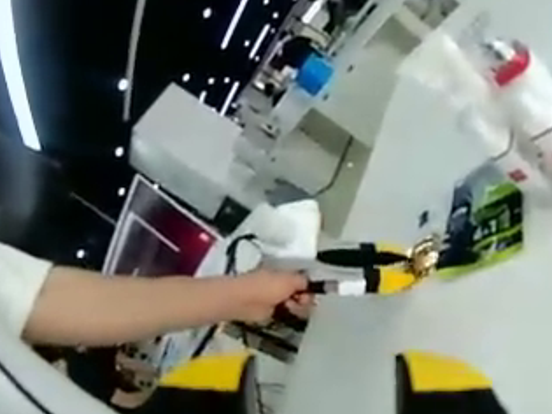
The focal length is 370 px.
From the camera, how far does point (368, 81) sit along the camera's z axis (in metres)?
2.72

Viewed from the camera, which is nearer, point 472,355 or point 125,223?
point 472,355

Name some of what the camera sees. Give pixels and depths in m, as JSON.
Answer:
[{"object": "green pouch", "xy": [489, 228], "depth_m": 0.333}]

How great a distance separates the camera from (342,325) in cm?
53.2

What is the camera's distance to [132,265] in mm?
850

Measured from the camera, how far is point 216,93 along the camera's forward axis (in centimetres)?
545.0

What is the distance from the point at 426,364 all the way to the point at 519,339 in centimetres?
21.6

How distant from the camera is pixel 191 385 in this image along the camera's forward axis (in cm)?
9.2

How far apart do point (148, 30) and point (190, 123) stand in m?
1.43

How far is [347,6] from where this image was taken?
473.7 centimetres

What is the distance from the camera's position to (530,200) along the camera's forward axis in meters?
0.30

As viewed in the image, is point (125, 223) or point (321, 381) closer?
point (321, 381)

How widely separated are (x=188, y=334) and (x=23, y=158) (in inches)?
17.41

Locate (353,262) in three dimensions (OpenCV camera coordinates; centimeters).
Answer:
(9.5, 6.9, 44.7)

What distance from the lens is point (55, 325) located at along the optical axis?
1.073 ft

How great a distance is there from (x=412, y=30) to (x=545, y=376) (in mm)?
3339

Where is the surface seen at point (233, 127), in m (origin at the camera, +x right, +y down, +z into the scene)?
(-0.591, -1.092, 4.971)

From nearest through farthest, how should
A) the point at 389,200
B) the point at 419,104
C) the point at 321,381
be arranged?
1. the point at 321,381
2. the point at 389,200
3. the point at 419,104
